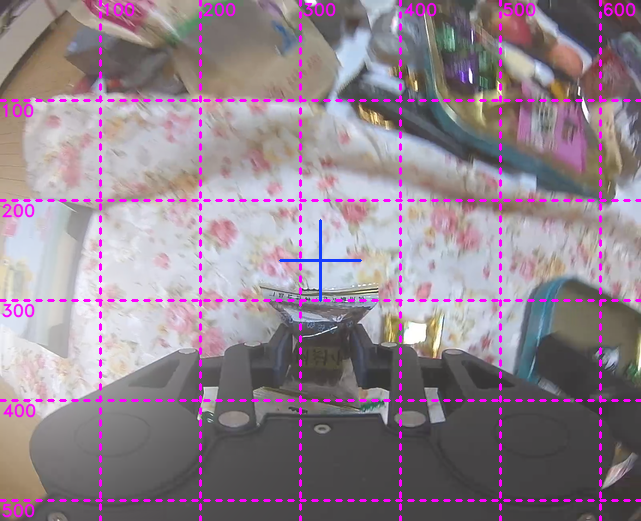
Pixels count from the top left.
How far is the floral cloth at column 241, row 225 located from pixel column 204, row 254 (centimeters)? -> 3.9
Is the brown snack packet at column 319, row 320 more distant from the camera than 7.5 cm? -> Yes
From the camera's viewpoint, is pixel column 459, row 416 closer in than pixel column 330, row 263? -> Yes
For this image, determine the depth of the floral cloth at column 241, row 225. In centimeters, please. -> 23.7
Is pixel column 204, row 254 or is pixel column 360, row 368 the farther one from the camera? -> pixel column 204, row 254
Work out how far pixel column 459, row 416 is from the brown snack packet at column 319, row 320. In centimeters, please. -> 8.4
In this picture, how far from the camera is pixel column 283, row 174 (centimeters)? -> 24.4
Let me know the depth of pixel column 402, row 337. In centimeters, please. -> 22.2
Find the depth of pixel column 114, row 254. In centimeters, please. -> 22.3
